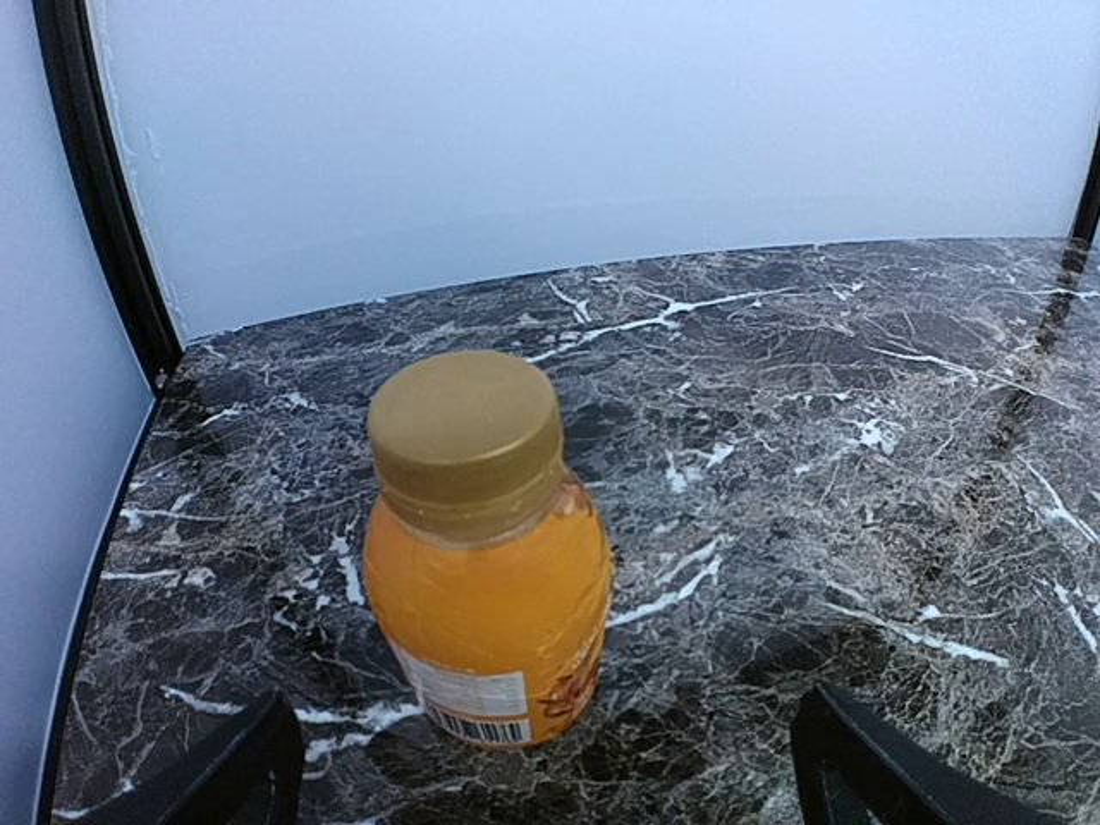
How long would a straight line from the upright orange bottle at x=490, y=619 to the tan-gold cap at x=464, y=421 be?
around 44 mm
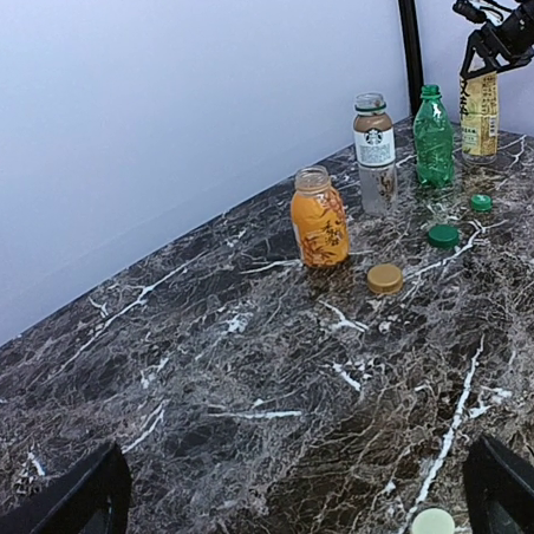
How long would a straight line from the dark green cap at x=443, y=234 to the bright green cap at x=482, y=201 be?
around 105 mm
